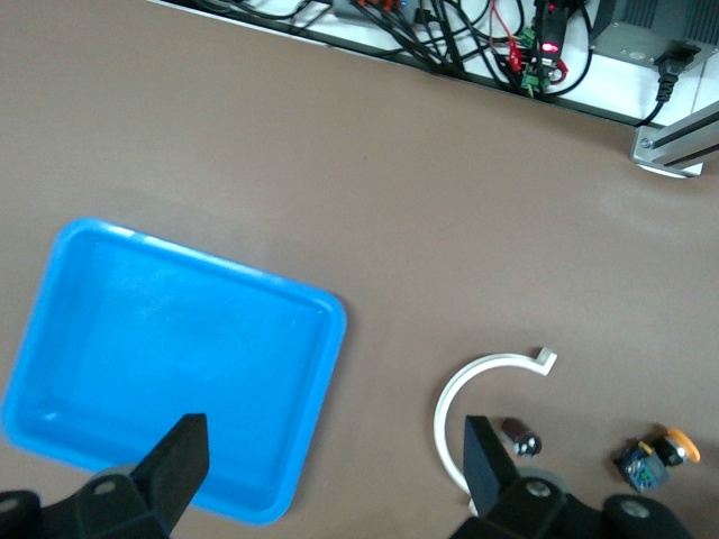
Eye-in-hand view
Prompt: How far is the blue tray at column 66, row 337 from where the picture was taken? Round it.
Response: 0.50 meters

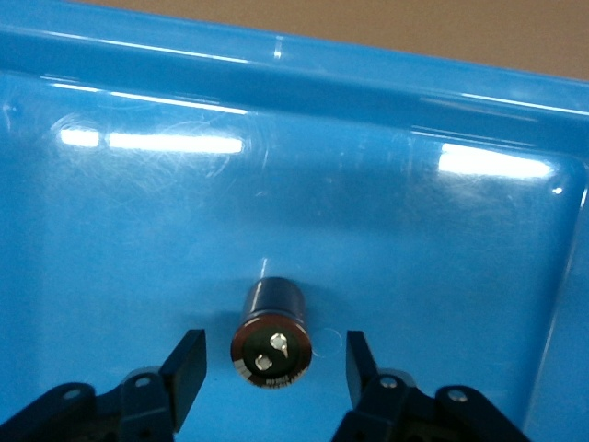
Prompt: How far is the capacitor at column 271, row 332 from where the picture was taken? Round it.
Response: 0.13 meters

